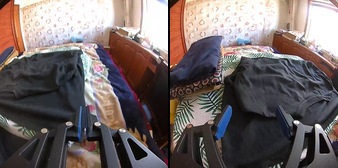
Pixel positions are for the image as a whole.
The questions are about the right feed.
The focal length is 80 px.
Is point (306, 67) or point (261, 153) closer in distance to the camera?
point (261, 153)

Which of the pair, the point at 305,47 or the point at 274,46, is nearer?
the point at 305,47

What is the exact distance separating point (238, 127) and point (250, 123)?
2.5cm

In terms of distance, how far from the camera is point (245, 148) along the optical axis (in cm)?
10.2

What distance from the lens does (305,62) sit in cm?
39.0

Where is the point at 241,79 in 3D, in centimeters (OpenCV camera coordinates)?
(-3.2, -1.2, 20.5)

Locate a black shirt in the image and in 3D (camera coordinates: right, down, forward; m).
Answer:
(275, 82), at (0.060, -0.004, 0.224)

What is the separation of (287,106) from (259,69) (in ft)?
0.440

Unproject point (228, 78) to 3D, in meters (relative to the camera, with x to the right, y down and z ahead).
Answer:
(-0.069, -0.014, 0.214)

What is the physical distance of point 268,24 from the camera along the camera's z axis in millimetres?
1683

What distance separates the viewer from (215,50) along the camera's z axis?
0.711 ft

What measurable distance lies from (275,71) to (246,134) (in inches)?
7.87

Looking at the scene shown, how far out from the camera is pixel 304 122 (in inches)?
5.78

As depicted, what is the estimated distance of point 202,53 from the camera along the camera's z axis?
19.0 centimetres

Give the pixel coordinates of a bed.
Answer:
[190, 109]

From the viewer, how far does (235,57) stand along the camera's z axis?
1.190 ft

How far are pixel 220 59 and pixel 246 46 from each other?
46.27 inches

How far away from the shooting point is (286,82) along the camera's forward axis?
0.233 m

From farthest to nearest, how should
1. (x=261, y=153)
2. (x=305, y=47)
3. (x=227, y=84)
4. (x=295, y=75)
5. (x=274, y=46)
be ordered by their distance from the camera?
(x=274, y=46) → (x=305, y=47) → (x=295, y=75) → (x=227, y=84) → (x=261, y=153)
